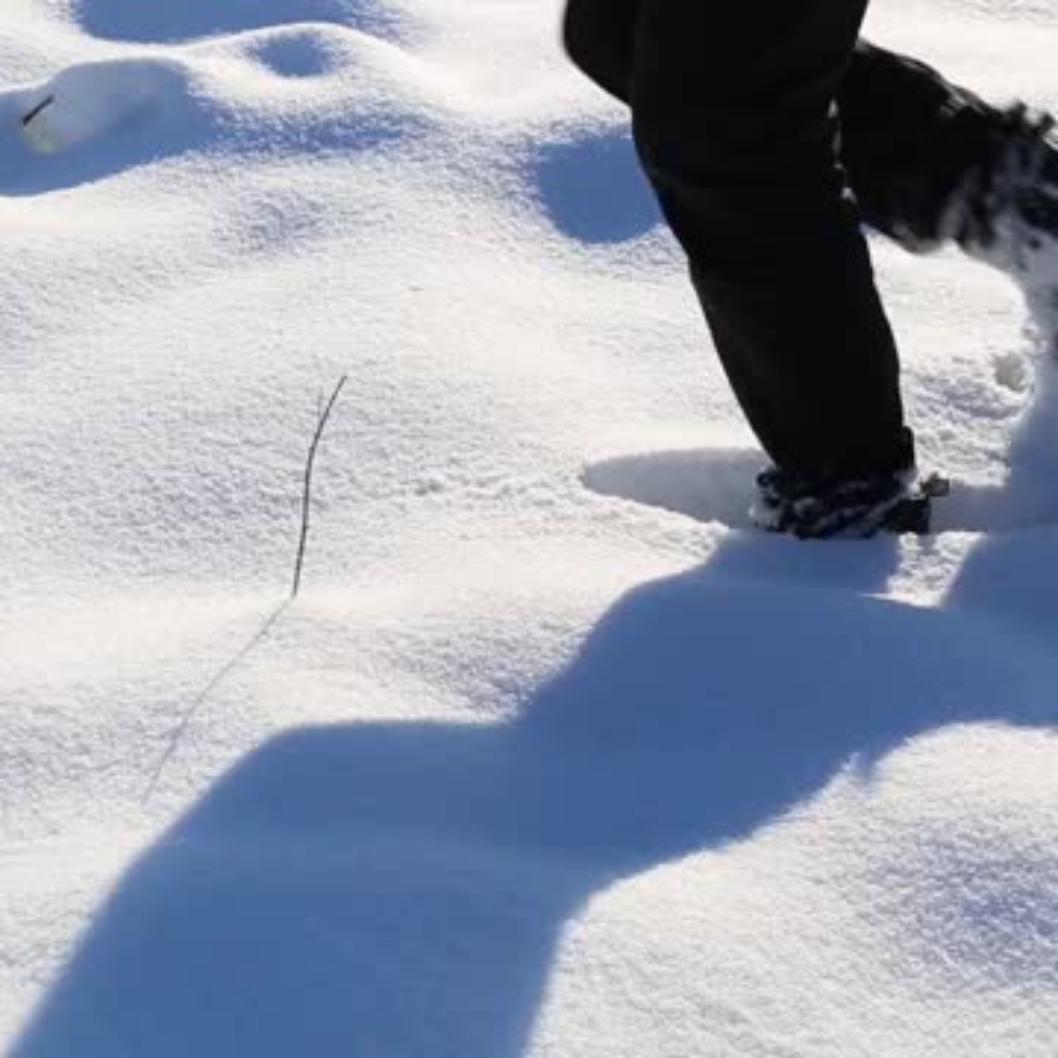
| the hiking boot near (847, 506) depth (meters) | 3.80 |
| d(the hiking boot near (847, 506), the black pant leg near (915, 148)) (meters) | 0.40 |
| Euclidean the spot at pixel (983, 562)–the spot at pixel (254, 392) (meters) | 0.88 |
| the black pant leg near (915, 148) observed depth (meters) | 3.88 |
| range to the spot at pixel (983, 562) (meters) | 3.73 |
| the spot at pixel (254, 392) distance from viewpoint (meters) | 4.19 |
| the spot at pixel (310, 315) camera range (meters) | 4.35 |
